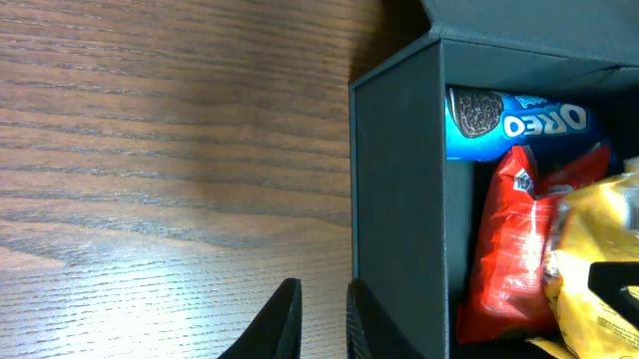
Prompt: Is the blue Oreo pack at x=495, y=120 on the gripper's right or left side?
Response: Right.

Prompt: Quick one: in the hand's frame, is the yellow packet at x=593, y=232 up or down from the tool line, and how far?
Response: Down by 33 millimeters.

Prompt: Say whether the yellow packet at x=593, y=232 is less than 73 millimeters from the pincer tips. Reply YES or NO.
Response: NO.

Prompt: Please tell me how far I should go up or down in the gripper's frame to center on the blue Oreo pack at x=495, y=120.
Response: Up by 21 millimeters.

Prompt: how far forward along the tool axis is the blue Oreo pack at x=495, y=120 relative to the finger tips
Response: 113 millimeters.

